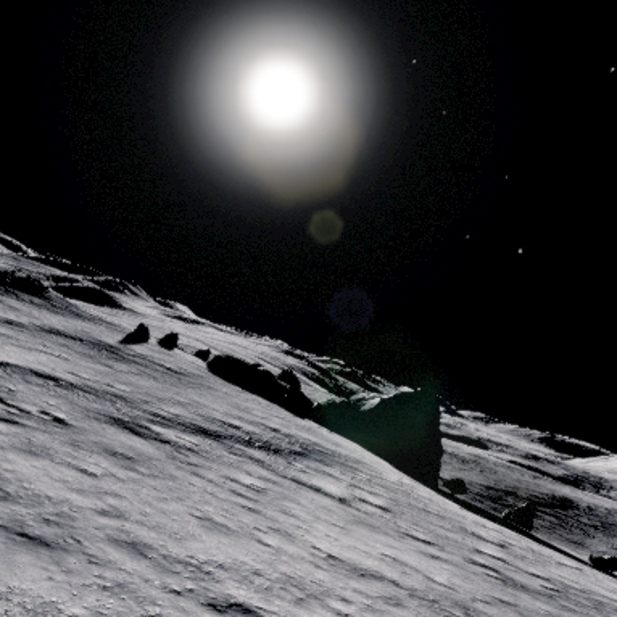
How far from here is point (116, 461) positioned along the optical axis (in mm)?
13511

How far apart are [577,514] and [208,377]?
56.2m

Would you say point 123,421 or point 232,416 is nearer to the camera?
point 123,421

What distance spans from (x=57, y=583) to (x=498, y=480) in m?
75.0

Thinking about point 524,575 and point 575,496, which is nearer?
point 524,575

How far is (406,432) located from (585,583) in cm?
2170

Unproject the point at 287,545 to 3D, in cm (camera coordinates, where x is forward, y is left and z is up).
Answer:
(1191, 41, -516)

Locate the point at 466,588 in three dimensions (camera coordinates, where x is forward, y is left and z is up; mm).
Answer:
(13158, -3941, -6853)

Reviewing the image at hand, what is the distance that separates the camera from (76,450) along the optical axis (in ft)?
43.6

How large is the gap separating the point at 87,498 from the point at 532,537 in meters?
23.1

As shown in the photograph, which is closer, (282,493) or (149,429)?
(282,493)

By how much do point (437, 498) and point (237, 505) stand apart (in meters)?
15.3

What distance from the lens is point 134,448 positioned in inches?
597

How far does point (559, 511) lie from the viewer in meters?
67.0

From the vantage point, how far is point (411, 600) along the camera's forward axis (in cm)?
1127

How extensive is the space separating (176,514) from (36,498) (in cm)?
278

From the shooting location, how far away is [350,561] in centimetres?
1227

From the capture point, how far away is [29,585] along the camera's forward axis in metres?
7.25

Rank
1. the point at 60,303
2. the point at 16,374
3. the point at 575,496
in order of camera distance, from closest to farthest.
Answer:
the point at 16,374 < the point at 60,303 < the point at 575,496

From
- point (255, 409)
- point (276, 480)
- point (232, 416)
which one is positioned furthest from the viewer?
point (255, 409)

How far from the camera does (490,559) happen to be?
16.5 m

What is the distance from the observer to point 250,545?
1118 cm

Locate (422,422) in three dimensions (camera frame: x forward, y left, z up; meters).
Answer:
(40.48, -9.02, -8.77)
